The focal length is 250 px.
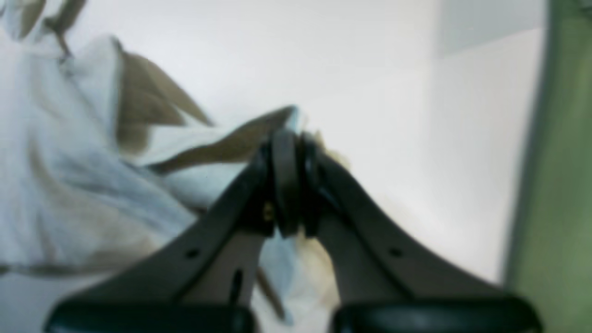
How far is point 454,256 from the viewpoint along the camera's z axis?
0.248 m

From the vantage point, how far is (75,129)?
0.665 feet

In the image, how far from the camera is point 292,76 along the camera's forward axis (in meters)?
0.240

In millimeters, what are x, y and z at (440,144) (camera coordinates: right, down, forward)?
(139, -21, 244)

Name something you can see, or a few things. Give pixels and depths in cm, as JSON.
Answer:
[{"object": "t-shirt", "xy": [69, 162], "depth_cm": 20.3}]

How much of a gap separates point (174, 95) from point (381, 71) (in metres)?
0.193

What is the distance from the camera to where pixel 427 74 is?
9.54 inches

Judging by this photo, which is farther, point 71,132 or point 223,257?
point 71,132

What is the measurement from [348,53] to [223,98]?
0.412ft

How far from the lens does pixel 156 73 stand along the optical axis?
0.231m

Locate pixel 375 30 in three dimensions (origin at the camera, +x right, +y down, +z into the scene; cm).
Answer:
(7.5, -12.9, 24.0)

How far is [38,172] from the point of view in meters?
0.204

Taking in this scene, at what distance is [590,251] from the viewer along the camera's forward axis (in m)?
0.250

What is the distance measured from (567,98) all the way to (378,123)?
0.188 meters

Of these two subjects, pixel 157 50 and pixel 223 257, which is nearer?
pixel 223 257

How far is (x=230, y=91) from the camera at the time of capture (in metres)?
0.240

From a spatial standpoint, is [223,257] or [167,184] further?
[167,184]

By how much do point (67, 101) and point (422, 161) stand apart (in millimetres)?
316
